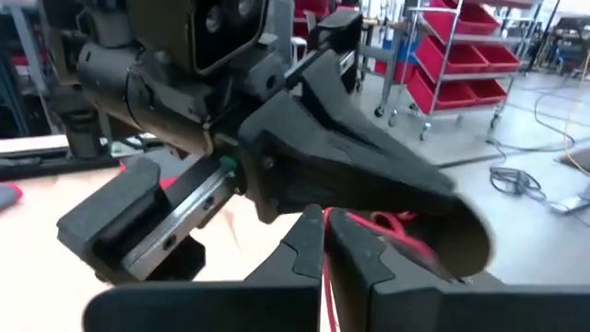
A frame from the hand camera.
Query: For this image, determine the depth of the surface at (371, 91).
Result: 384 cm
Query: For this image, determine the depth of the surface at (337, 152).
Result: 12 cm
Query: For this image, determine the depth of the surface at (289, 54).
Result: 277 cm
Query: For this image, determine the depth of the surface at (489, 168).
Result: 236 cm
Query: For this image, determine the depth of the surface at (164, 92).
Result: 13 cm
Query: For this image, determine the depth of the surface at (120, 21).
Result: 16 cm
